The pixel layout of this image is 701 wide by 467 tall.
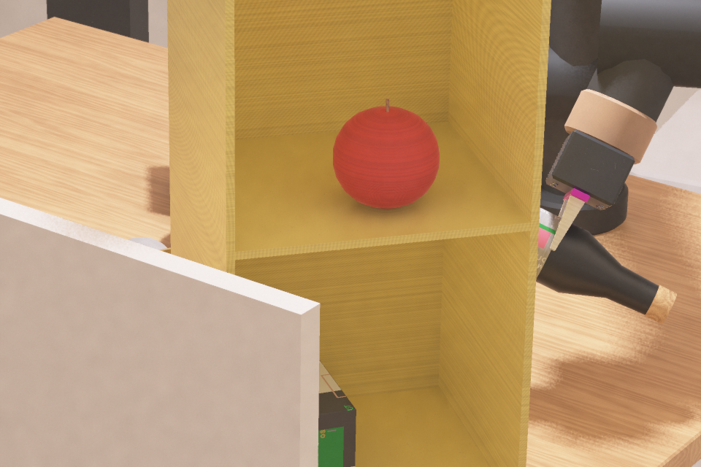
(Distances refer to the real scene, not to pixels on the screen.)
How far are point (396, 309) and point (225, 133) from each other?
0.40 m

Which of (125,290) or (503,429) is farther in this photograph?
(503,429)

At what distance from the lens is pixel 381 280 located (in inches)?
83.18

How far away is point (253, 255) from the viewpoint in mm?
1827

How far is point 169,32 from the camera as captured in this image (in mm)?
1961

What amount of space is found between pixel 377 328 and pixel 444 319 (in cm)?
5.9

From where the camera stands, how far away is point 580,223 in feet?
8.13

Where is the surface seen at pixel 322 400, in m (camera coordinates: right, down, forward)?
(-0.023, 0.136, 1.980)

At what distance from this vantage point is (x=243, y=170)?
1.96 meters

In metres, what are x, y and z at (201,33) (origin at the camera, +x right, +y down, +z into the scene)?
(-0.112, -0.151, 1.833)

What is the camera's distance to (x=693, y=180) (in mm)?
3823

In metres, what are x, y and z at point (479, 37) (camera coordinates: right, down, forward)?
(0.104, -0.157, 1.961)

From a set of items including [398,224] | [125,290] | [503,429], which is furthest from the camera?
[503,429]

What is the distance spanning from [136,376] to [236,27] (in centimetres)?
44.8

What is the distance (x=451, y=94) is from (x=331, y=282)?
19.5 centimetres

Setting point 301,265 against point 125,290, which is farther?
point 301,265

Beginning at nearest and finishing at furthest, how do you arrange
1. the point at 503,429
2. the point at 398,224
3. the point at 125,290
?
1. the point at 125,290
2. the point at 398,224
3. the point at 503,429

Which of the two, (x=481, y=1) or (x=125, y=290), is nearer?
(x=125, y=290)

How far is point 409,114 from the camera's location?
187.9 centimetres

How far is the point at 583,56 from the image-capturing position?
7.973ft

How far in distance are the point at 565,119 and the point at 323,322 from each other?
463 mm

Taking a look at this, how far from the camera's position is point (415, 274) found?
211.9 cm

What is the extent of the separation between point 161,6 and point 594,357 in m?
3.79
